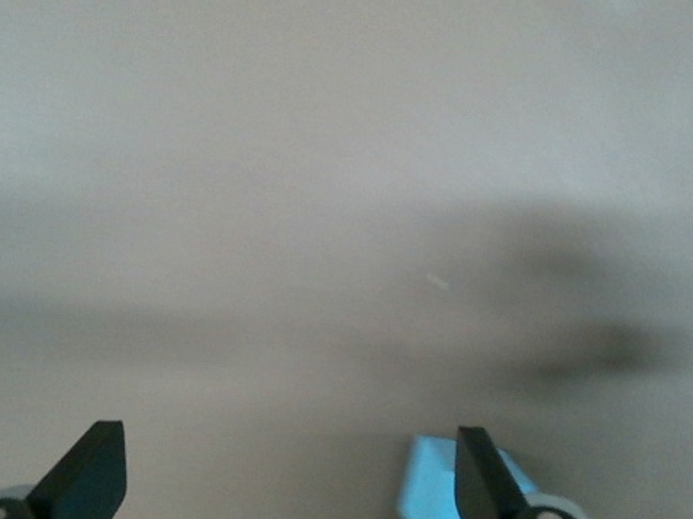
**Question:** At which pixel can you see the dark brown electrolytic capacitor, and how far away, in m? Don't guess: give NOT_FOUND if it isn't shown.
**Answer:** NOT_FOUND

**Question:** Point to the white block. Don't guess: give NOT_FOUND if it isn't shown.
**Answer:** NOT_FOUND

**Question:** Give a pixel on a blue block, and its distance along the optical axis in m. Don't guess: give NOT_FOUND if it isn't shown.
**Answer:** (x=437, y=503), 0.358 m

